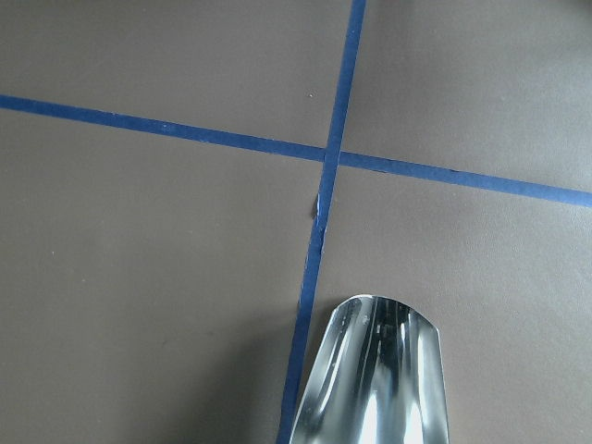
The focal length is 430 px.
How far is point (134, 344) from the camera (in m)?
0.30
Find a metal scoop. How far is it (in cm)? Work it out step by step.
Pixel: (375, 388)
Endpoints: (312, 369), (441, 369)
Apparent span = 441 - 312 = 129 px
Real span ≈ 8.7 cm
Distance from the camera = focal length · real span / apparent span = 430 · 8.7 / 129 = 29.0 cm
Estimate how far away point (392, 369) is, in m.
0.28
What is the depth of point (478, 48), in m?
0.32
